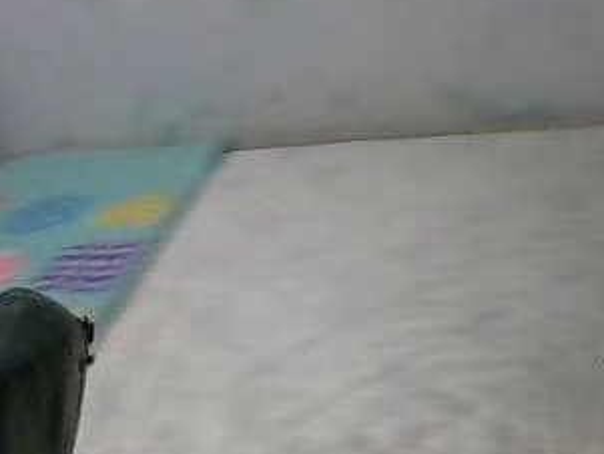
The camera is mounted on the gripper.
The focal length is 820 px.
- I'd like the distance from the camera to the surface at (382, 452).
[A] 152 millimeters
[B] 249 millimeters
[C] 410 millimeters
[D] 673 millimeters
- [D]
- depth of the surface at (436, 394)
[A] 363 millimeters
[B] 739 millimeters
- [B]
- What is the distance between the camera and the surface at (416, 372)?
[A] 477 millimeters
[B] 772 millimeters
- [B]
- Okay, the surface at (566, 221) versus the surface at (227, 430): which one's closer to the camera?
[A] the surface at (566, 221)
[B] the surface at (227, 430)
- [B]
